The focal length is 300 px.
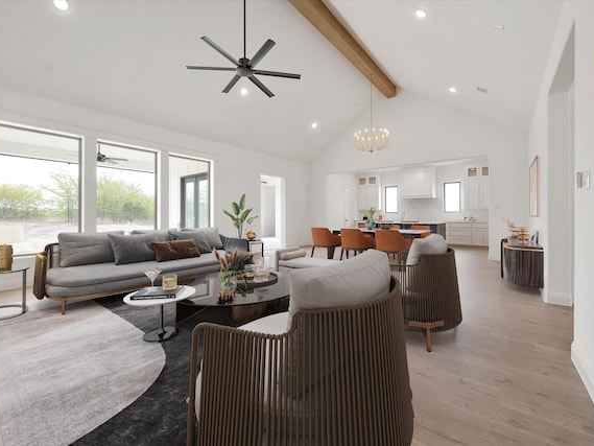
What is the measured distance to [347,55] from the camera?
561cm

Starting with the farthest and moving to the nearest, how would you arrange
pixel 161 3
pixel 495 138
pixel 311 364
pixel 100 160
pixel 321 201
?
pixel 321 201
pixel 495 138
pixel 100 160
pixel 161 3
pixel 311 364

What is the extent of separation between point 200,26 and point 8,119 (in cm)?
301

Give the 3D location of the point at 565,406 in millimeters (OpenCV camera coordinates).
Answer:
(1482, 1018, 1710)

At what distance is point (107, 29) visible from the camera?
3755 mm

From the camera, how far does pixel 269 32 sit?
4.78 metres

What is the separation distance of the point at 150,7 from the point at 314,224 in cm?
721

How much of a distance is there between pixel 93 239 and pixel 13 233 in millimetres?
916

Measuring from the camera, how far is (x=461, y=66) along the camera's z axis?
446cm

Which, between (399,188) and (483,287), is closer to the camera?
(483,287)

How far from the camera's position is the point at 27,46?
3.61 m

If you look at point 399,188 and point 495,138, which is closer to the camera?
point 495,138

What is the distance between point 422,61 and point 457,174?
19.1 feet

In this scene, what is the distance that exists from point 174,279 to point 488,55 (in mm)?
4414

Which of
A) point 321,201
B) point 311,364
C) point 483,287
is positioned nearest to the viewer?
point 311,364

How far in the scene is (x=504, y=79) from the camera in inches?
167

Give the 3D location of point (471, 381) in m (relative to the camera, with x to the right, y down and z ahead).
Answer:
(1.11, 1.01, 1.94)

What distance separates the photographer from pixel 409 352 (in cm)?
235

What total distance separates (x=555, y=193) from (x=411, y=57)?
310 cm

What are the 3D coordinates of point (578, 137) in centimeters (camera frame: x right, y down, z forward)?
(192, -59, 212)

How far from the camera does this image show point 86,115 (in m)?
4.82

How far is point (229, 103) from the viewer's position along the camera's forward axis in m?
5.92

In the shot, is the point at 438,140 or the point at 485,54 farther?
the point at 438,140
